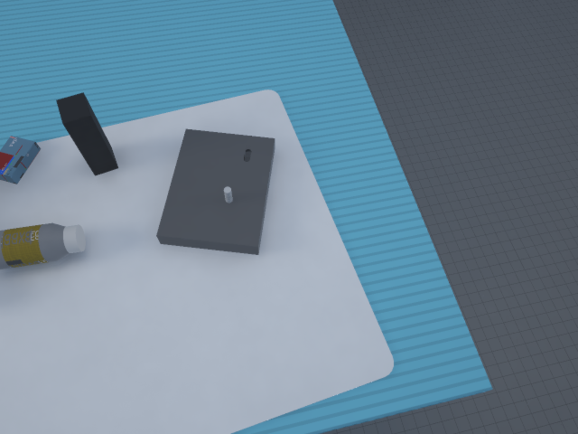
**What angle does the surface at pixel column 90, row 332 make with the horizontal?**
Approx. 0 deg

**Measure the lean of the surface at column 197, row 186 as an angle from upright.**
Approx. 90 deg

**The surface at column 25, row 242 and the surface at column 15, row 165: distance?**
Approx. 0.130 meters

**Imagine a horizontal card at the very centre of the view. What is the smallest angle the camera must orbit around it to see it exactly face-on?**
Approx. 28 deg

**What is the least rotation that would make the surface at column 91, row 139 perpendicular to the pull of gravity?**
Approx. 90 deg

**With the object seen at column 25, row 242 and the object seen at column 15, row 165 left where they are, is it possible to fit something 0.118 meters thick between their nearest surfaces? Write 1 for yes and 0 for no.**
0

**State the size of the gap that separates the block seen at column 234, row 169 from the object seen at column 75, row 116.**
Approx. 0.077 meters

